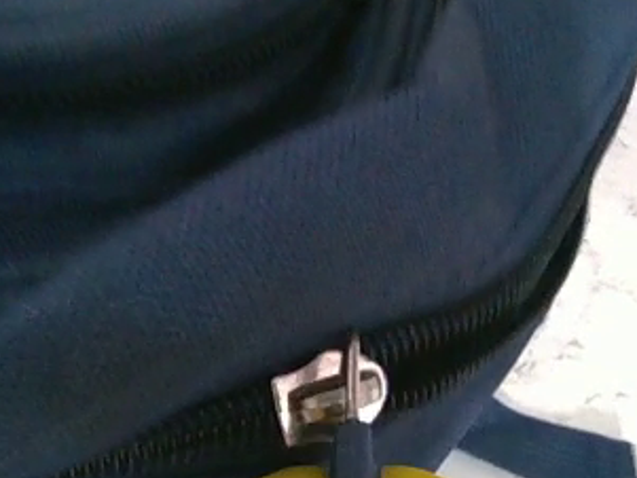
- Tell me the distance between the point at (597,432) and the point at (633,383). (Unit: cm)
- 3.1 cm.
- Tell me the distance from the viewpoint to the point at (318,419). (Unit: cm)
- 9.4 cm.
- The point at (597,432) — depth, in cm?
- 27.4 cm.
